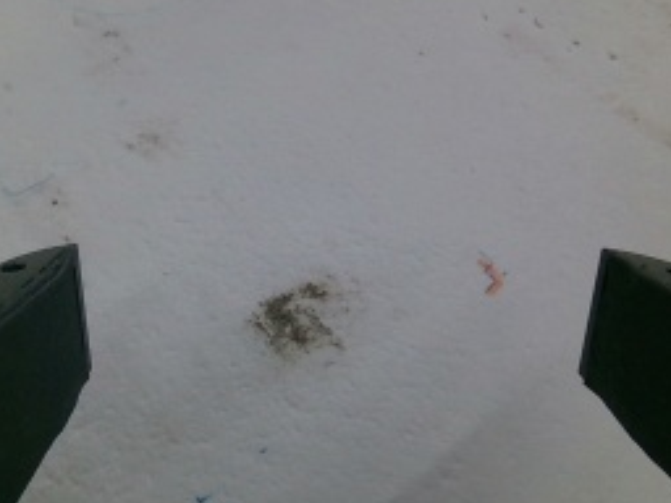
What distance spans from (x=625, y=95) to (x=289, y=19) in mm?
127

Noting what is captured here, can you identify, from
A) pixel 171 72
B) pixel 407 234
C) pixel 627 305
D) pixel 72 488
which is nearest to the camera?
pixel 627 305

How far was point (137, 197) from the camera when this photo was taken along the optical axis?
0.161m

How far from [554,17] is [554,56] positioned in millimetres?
26

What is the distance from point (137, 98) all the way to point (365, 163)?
0.078m

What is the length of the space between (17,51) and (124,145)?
0.061 metres

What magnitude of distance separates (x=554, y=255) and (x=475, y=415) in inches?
2.25

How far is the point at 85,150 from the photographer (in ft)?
0.550

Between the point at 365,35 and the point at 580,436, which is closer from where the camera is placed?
the point at 580,436

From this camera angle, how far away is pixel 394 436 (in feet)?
0.446

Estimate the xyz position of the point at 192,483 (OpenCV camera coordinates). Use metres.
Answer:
(-0.032, 0.051, 0.123)

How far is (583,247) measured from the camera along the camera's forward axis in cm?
17.5

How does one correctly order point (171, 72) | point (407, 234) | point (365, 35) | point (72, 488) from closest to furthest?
point (72, 488) < point (407, 234) < point (171, 72) < point (365, 35)

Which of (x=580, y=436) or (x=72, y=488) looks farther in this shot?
(x=580, y=436)

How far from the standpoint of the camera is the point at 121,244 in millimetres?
152

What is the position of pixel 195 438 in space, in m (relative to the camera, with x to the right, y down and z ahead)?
(-0.032, 0.043, 0.128)

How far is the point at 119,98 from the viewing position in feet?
0.596

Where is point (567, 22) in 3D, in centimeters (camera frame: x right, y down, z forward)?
(9.3, -9.3, 23.9)

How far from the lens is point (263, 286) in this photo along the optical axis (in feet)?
0.498

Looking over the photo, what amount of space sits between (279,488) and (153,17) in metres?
0.172

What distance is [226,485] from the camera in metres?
0.124

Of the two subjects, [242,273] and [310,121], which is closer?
[242,273]

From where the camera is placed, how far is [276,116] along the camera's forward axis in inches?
7.35
